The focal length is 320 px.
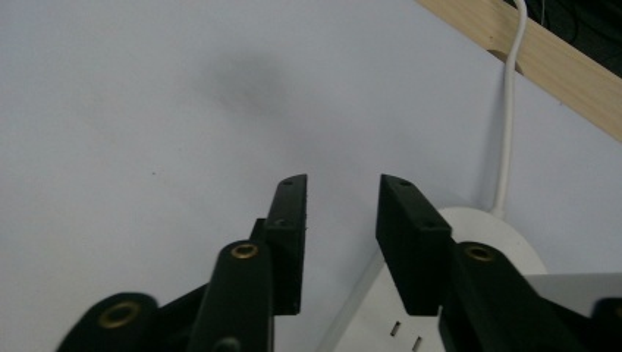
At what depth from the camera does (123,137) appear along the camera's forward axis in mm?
203

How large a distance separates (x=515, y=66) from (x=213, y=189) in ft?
0.874

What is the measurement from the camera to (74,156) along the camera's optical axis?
0.196 m

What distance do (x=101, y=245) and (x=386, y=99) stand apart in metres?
0.209

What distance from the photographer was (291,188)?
9.5 cm

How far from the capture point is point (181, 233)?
18.9cm

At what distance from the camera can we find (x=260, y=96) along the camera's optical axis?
0.225 m

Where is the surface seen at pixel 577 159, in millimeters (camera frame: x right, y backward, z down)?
(203, -241, -13)

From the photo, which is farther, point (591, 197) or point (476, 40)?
point (476, 40)

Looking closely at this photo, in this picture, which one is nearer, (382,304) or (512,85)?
(382,304)

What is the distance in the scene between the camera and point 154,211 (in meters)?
0.191

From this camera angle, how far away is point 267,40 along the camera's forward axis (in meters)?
0.241

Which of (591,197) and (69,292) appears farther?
(591,197)

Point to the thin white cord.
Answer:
(506, 110)

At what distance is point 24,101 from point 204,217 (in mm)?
140

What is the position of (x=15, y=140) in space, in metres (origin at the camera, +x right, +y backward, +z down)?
(-0.181, -0.195, -0.022)

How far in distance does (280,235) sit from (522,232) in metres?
0.212

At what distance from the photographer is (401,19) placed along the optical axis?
265 mm
